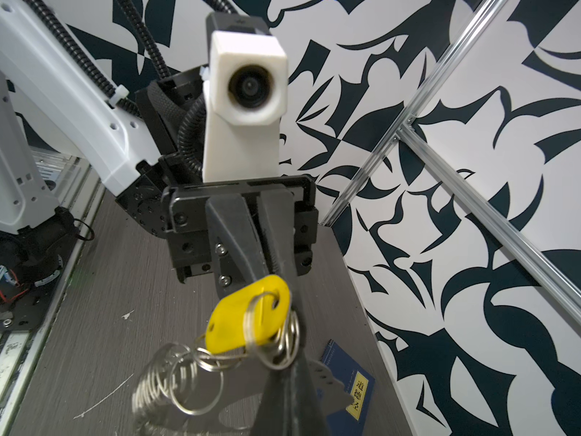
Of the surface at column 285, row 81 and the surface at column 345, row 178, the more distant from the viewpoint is the surface at column 345, row 178.
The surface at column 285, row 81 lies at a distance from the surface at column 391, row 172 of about 746 mm.
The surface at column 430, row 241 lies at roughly 636 mm from the camera.
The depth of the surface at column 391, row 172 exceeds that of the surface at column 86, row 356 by 391 mm.
